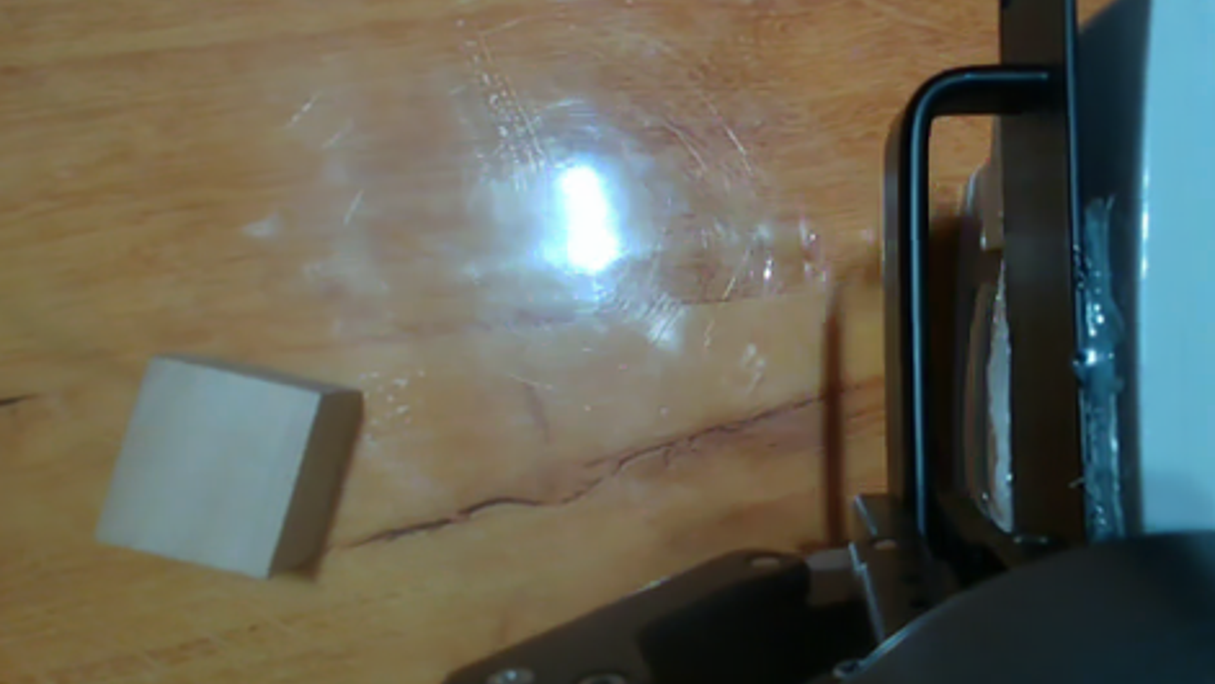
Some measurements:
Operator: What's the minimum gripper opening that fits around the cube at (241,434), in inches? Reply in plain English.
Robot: The cube at (241,434): about 2.3 in.
